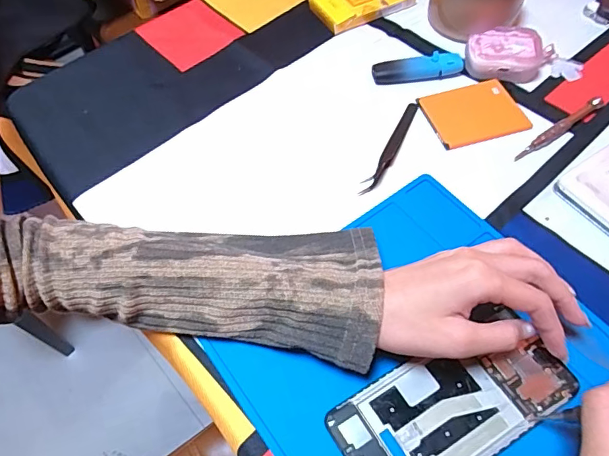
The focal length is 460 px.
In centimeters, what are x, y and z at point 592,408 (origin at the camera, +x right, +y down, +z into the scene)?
(14.0, 8.8, 23.6)

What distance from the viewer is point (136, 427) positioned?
0.99 meters

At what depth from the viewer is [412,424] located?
0.29 metres

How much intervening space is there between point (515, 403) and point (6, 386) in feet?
3.79

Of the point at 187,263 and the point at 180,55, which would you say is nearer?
the point at 187,263

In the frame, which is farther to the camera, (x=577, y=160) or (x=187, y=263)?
(x=577, y=160)

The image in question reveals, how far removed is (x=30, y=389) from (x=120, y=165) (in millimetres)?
920

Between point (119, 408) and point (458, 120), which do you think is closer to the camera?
point (458, 120)

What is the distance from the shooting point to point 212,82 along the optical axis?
46.4cm

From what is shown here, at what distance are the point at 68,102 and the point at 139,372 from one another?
77.4 centimetres

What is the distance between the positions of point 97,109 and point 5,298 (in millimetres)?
224

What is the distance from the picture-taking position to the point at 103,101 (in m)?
0.45

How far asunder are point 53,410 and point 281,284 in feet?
3.31

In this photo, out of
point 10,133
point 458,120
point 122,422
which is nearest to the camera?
point 458,120

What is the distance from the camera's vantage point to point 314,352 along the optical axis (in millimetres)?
288

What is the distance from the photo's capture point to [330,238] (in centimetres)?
34.5

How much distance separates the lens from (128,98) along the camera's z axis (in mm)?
450

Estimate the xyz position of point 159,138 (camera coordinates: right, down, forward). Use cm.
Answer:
(-13.4, -8.3, 41.5)

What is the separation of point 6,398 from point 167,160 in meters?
0.95

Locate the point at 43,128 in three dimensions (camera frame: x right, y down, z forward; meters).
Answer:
(-0.258, -0.098, 0.435)

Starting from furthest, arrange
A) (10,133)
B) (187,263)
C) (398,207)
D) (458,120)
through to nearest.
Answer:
1. (10,133)
2. (458,120)
3. (398,207)
4. (187,263)

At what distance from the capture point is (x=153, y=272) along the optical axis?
29.4 centimetres

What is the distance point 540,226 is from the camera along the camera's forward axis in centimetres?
37.4
